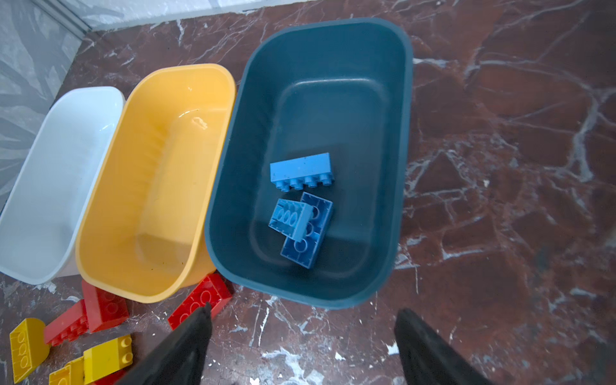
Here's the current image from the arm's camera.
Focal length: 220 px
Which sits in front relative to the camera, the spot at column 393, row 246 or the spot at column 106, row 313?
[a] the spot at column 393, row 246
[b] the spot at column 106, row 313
[a] the spot at column 393, row 246
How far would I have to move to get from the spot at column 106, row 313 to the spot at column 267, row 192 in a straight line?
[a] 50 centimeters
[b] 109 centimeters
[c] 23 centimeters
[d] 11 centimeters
[c] 23 centimeters
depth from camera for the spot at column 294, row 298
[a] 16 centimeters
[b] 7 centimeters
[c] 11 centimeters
[a] 16 centimeters
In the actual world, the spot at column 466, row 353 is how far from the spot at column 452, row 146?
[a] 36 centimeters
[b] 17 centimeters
[b] 17 centimeters
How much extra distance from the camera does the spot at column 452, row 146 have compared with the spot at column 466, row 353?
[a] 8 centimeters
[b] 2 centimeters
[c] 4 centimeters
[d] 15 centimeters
[c] 4 centimeters
